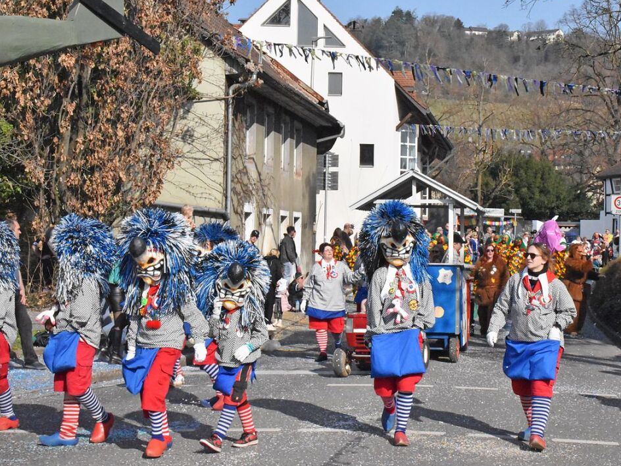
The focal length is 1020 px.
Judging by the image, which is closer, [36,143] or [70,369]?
[70,369]

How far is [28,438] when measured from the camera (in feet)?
27.6

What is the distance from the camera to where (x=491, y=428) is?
29.8 feet

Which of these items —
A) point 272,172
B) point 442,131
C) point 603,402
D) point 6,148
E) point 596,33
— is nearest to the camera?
point 603,402

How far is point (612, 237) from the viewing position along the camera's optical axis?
5121cm

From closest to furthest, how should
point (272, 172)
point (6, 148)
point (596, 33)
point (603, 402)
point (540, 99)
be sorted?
point (603, 402) → point (6, 148) → point (596, 33) → point (272, 172) → point (540, 99)

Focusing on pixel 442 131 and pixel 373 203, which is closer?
pixel 373 203

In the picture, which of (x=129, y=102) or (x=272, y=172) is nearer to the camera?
(x=129, y=102)

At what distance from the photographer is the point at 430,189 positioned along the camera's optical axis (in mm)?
21482

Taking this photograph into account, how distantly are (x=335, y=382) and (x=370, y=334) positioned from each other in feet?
11.7

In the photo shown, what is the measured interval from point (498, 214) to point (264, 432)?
41194 mm

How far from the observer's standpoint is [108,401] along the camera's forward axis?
1050 centimetres

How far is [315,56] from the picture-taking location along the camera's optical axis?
81.7ft

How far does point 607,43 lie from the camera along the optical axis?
19557 millimetres

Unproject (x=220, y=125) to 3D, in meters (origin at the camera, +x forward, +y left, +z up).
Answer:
(24.68, 2.18, 2.61)

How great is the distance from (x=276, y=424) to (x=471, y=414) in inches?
78.3

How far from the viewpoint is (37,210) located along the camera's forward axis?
19.2 metres

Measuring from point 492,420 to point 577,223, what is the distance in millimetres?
69610

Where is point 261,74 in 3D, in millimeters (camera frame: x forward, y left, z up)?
(24621, 1186, 3846)

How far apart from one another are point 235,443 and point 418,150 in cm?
4898

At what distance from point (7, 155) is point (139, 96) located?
2787mm

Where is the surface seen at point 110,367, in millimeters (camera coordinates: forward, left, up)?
(12774, 2501, -1685)

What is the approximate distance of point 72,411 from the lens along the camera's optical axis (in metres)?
8.11
